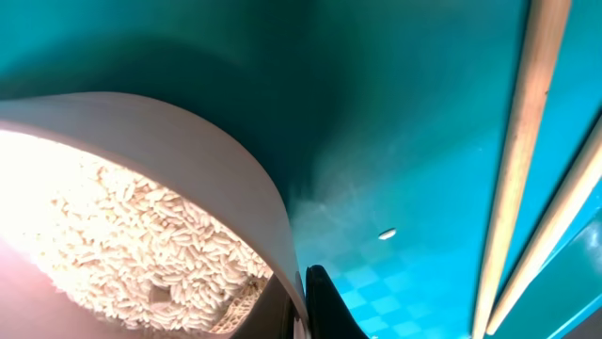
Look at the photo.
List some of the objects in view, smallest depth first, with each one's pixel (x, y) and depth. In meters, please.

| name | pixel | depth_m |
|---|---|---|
| white bowl | [179, 150] | 0.073 |
| wooden stick | [547, 19] | 0.074 |
| wooden stick | [586, 170] | 0.096 |

